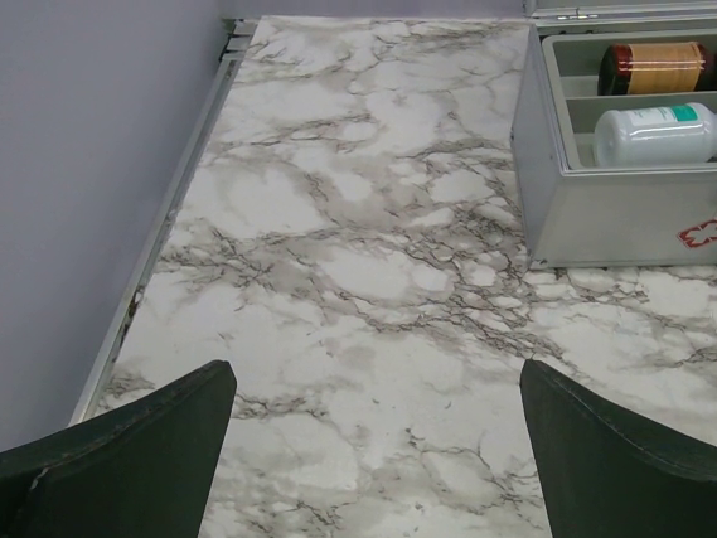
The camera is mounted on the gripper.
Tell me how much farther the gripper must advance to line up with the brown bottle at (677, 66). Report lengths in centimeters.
28.1 cm
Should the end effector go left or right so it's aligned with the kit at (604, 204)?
Right
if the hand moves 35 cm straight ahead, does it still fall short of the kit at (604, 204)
No
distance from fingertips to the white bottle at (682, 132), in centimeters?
29.4 cm
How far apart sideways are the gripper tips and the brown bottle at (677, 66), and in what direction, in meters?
Right 0.209 m
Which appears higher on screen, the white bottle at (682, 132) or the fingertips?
The white bottle at (682, 132)
